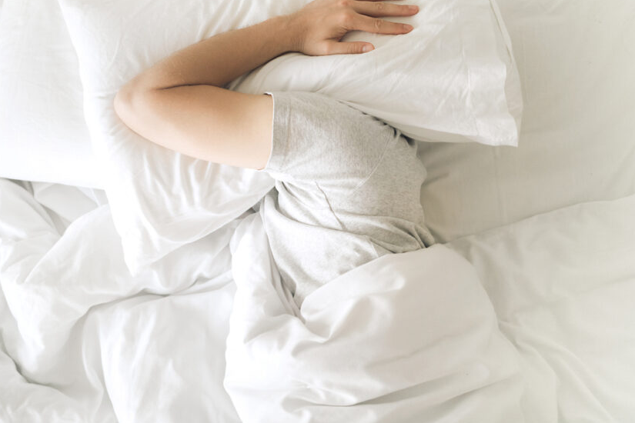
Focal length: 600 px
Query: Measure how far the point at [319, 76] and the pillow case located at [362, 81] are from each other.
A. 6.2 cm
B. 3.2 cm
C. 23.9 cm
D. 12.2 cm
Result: A
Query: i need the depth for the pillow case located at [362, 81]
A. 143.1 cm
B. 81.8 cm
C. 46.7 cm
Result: B
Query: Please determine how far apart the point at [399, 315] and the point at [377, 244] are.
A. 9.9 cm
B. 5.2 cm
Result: A
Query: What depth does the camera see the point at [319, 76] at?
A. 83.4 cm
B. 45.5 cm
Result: A
